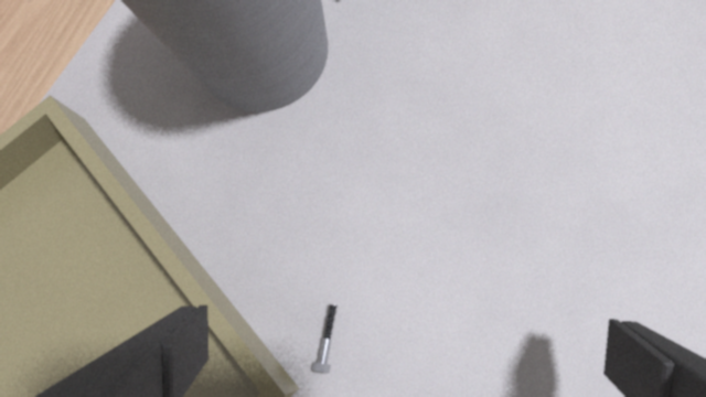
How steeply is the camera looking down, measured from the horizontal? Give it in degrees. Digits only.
73
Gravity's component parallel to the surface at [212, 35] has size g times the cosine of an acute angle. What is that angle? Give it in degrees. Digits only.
3
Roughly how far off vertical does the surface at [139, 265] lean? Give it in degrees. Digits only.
90
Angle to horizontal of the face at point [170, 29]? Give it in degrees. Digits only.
87
